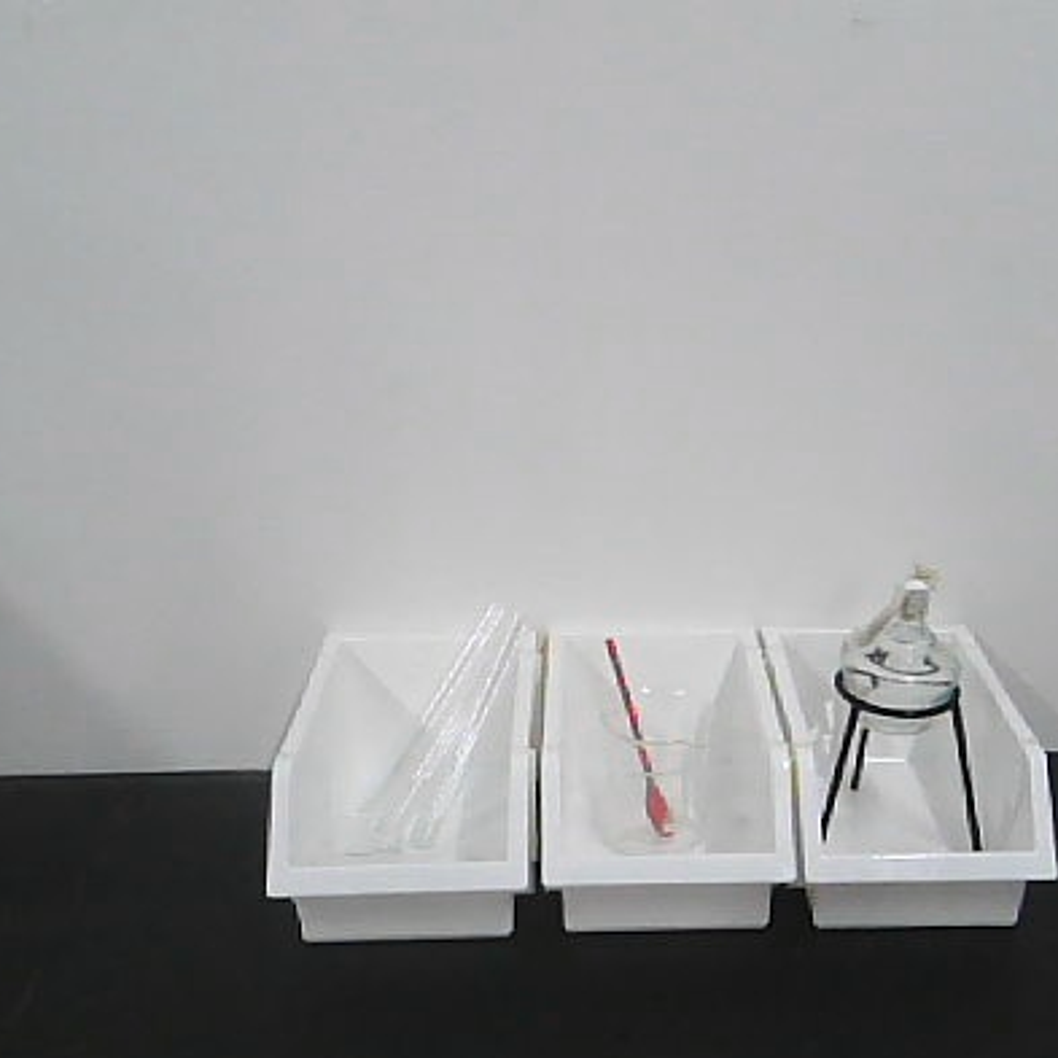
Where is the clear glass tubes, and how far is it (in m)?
(450, 730), 0.972 m
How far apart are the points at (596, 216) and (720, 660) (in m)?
0.33
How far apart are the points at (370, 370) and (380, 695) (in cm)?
23.9
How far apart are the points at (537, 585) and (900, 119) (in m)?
0.40
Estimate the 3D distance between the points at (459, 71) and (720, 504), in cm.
33.1
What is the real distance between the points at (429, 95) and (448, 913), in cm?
51.1
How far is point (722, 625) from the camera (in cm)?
98.2
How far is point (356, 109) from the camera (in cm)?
83.4
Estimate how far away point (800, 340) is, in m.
0.90
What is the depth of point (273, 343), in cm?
88.9
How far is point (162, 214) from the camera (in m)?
0.85
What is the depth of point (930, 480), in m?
0.94
